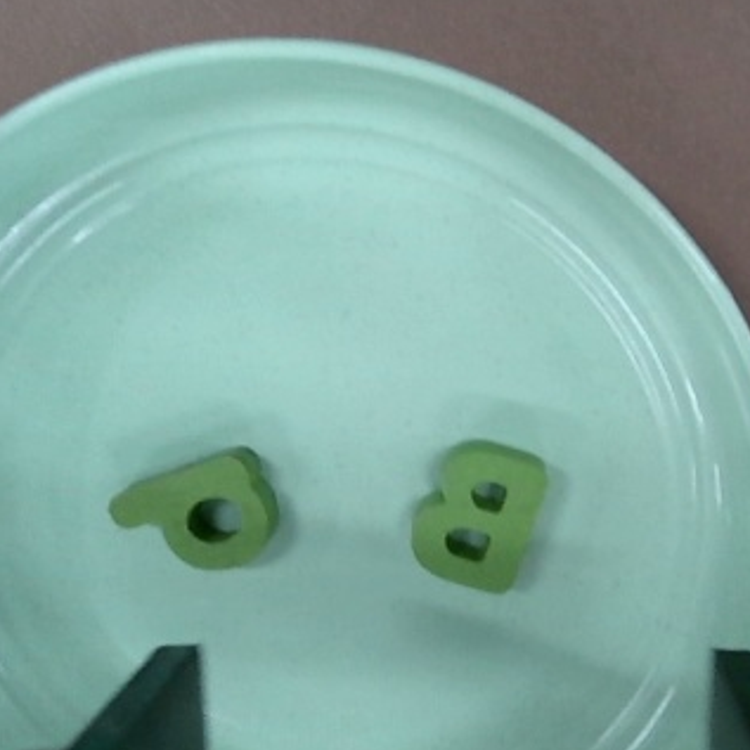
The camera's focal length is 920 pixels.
Give your best guess for how wide the small green letter at 472,528 is. Report lengths in cm. Answer: Approximately 2 cm
From end to end, how long is the small green letter at 472,528? Report lengths in cm. Answer: Approximately 3 cm
The small green letter at 472,528 from the green plate at 330,266, distance? Report lengths in cm. Answer: Approximately 6 cm
